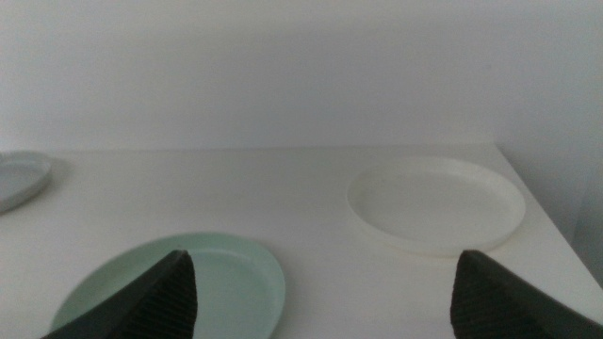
What's farther from the viewpoint: point (455, 56) or the green bowl at (232, 288)? Answer in a sentence. It's point (455, 56).
Roughly how much farther back than point (181, 269) is point (107, 257)? Answer in a sentence. I'd say 32.1 cm.
So is point (45, 115) further from the camera than 44 cm, would you say? yes
